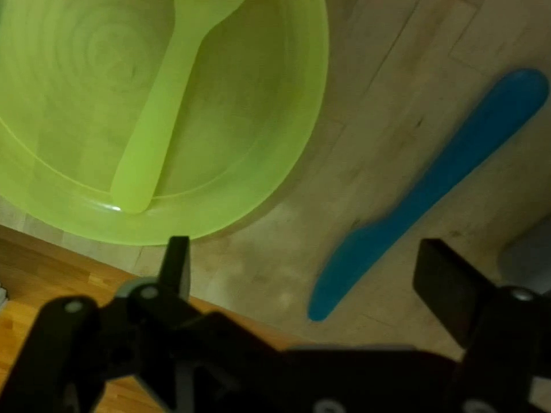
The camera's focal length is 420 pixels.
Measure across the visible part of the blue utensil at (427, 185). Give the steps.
Real size ≈ 16.1 cm
Opposite edges: (309, 304), (540, 73)
Apparent size = sqrt((540 - 309)^2 + (304 - 73)^2) = 327 px
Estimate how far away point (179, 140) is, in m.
0.211
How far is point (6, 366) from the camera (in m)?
1.784
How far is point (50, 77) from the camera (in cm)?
20.1
